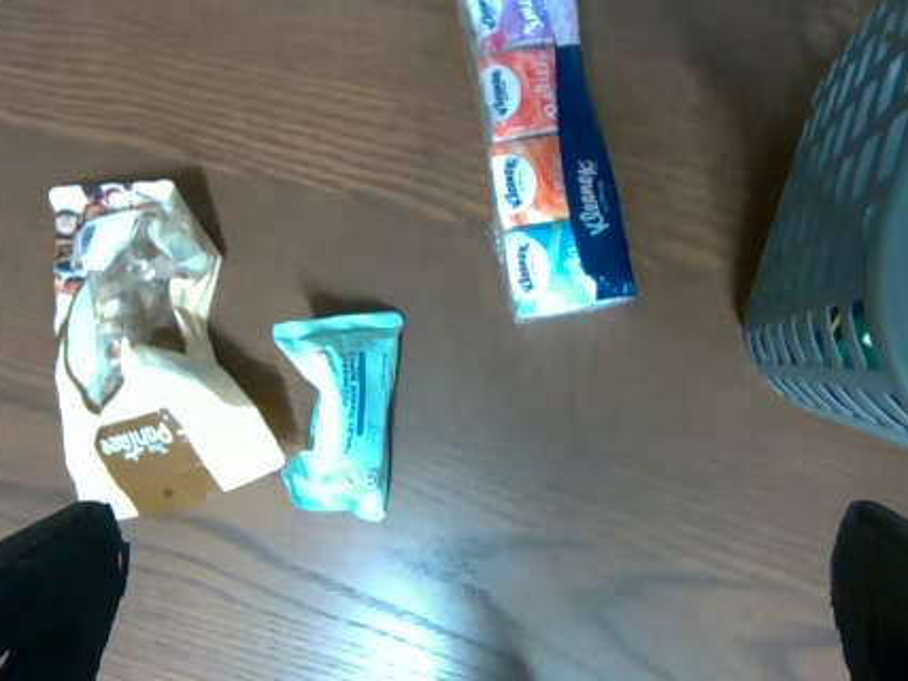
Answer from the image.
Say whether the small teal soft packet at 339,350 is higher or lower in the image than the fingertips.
higher
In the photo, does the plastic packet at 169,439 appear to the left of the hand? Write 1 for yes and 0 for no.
1
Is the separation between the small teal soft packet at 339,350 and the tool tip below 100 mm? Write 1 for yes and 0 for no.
0
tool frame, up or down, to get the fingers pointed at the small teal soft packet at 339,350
down
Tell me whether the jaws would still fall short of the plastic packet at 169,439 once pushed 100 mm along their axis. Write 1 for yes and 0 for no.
1
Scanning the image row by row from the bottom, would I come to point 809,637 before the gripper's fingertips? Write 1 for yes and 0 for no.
1
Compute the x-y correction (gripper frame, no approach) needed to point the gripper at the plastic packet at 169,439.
170 mm to the left, 189 mm down
